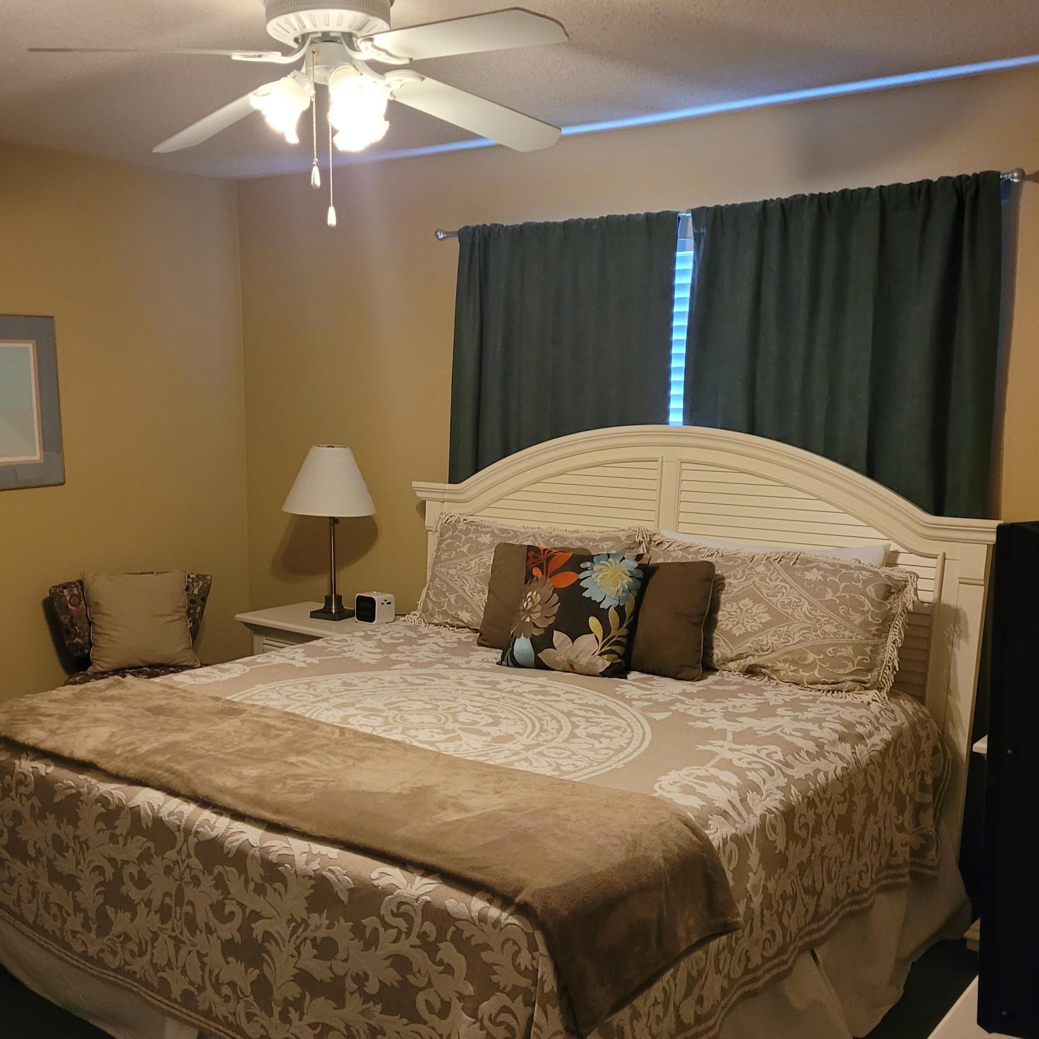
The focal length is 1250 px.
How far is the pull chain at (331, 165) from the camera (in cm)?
276.3
